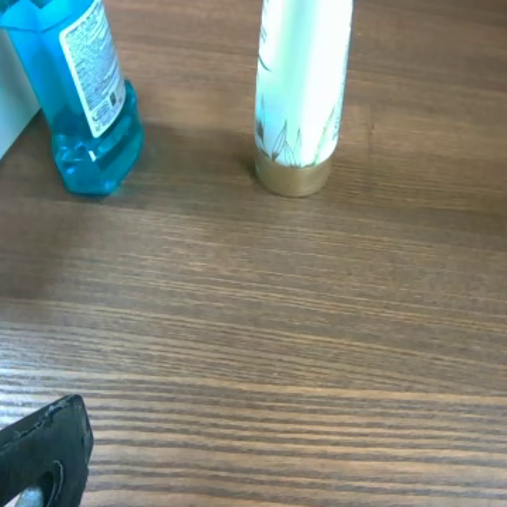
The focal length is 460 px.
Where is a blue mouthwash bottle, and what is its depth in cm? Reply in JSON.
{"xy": [58, 28], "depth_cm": 19.1}
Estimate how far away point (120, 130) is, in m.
0.254
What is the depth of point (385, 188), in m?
0.297
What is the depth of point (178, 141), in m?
0.299
